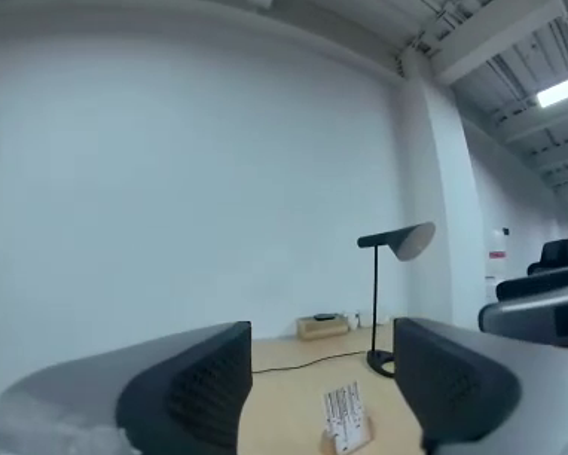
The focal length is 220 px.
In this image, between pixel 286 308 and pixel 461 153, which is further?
pixel 461 153

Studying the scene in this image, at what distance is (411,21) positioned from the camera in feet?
3.880

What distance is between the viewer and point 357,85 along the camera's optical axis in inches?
54.47

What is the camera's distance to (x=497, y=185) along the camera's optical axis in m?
1.928

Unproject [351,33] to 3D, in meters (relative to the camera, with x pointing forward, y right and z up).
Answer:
(1.326, 0.479, 1.501)

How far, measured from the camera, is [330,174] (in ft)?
4.022

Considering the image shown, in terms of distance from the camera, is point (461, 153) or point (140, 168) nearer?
point (140, 168)

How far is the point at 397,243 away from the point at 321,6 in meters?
1.835

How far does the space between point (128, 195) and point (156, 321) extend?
1.823 feet

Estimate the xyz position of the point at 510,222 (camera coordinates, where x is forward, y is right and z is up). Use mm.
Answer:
(1948, 2743, 3)

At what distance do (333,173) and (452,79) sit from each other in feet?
4.784

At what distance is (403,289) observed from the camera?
4.248 ft

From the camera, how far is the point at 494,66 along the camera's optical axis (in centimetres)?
127.0

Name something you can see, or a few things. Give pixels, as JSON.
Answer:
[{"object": "card stand", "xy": [345, 423]}]

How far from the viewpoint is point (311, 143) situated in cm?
121.3

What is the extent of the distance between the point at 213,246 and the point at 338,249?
0.633m

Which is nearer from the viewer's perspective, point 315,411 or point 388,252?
point 315,411

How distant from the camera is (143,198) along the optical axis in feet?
3.075
